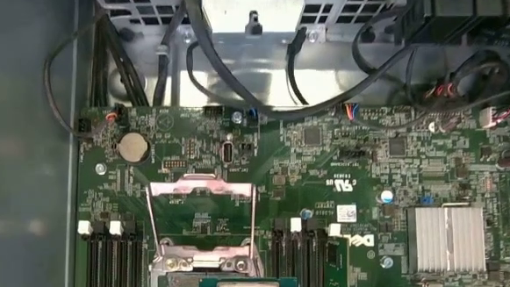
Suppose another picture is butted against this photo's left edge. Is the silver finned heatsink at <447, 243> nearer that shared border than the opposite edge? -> no
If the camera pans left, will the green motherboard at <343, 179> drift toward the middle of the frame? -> no
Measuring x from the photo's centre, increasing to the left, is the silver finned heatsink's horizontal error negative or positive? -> negative
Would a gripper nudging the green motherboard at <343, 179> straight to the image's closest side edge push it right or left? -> right
